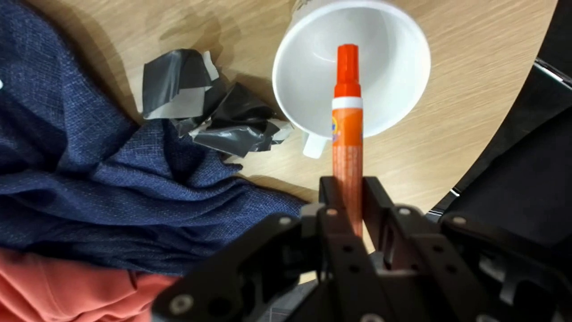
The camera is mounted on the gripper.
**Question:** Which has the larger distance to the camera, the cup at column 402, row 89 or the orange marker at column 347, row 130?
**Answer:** the cup

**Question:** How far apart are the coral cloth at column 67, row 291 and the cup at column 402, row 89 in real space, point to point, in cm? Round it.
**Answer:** approx. 38 centimetres

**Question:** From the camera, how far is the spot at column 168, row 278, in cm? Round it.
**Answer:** approx. 40 centimetres

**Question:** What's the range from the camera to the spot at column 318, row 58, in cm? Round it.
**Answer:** approx. 27 centimetres

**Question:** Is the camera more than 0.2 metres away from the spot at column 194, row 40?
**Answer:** yes

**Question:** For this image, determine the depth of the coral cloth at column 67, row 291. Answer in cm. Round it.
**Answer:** approx. 34 centimetres

